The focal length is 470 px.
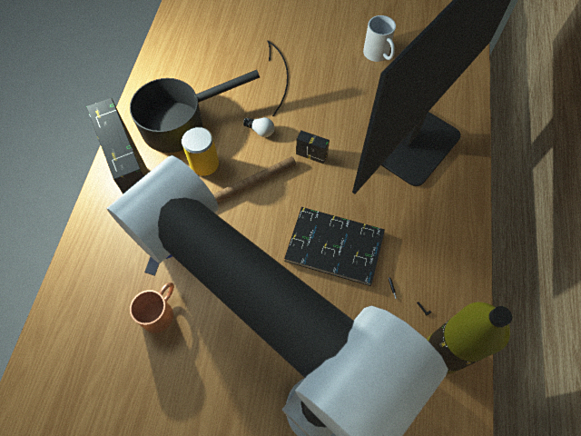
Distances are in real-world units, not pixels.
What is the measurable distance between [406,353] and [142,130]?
37.69 inches

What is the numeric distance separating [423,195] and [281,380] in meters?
0.560

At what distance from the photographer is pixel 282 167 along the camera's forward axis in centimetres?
119.0

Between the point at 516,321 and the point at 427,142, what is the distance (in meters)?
0.513

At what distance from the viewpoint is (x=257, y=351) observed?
3.324 ft

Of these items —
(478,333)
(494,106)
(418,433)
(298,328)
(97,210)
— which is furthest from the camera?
(494,106)

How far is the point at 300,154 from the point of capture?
1.227 meters

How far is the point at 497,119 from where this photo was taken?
161.8 centimetres

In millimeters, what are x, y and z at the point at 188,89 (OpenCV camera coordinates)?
(-265, -333, 1229)

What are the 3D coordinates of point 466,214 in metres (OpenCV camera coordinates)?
(0.429, -0.008, 1.157)

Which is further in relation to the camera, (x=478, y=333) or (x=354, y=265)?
(x=354, y=265)

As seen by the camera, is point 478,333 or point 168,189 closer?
point 168,189

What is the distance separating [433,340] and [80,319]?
0.754 metres

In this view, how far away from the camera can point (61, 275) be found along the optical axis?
1.088m

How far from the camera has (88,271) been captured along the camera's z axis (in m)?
1.093

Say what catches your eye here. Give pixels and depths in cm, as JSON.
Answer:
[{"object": "monitor", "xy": [421, 91], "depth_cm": 93.8}, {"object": "book", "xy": [335, 246], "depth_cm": 110.1}, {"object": "bulb", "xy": [260, 125], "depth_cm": 121.8}, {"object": "bottle", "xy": [472, 335], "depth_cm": 77.9}]

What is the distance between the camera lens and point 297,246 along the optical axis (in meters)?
1.101

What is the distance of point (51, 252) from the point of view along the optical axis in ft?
6.663
